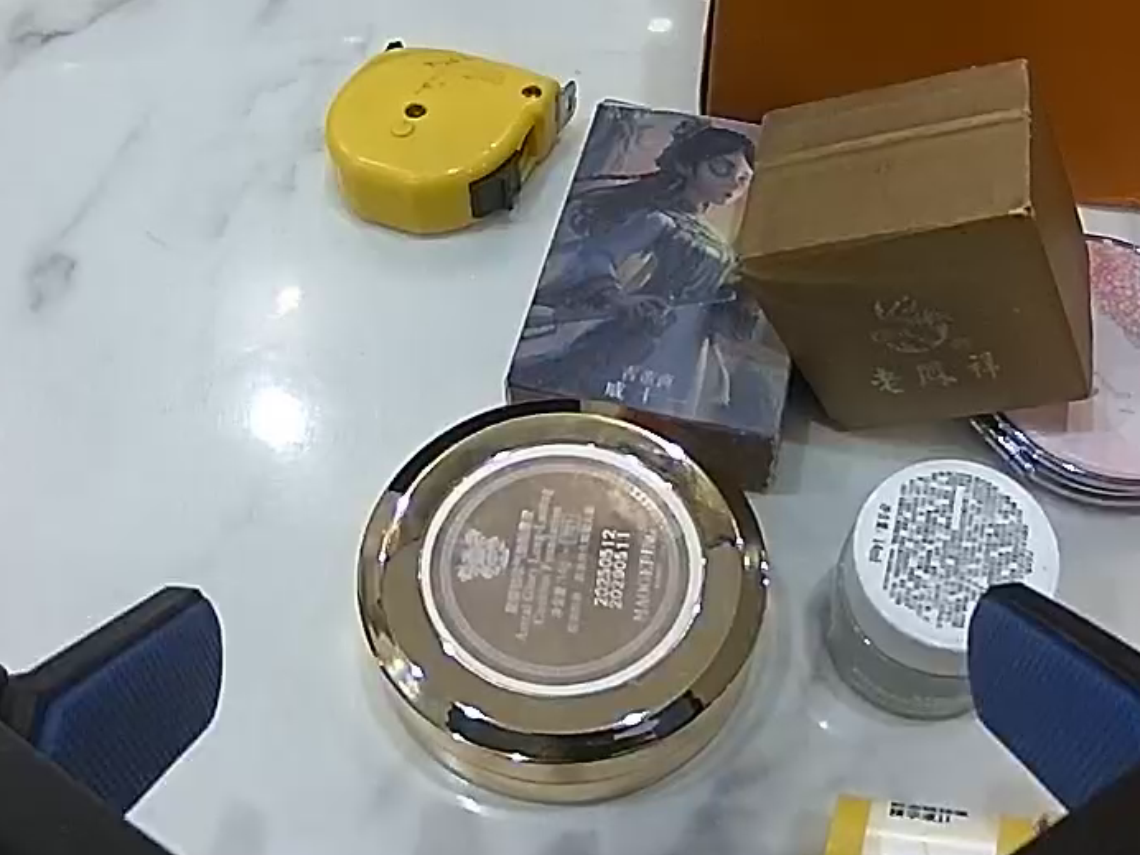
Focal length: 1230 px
<question>Down or up: in the picture, where is the round gold tin at [565, 585] compared with the yellow tape measure at [437, 139]?</question>
<answer>down</answer>
<question>If the robot picked up the round gold tin at [565, 585], would it need to carry it left or right to reach the small brown cardboard box at [913, 228]?</question>
<answer>right</answer>
<question>Which side of the image would the small brown cardboard box at [913, 228] move toward on its way to the yellow tape measure at [437, 139], the left or the right?</question>
<answer>left</answer>
<question>Does the yellow tape measure at [437, 139] exceed the width that fits between gripper fingers opened to 7.7 centimeters?</question>
<answer>no</answer>
<question>The round gold tin at [565, 585] stays where it is. Does the small brown cardboard box at [913, 228] need to move up or down in the image to get there?</question>
<answer>down</answer>
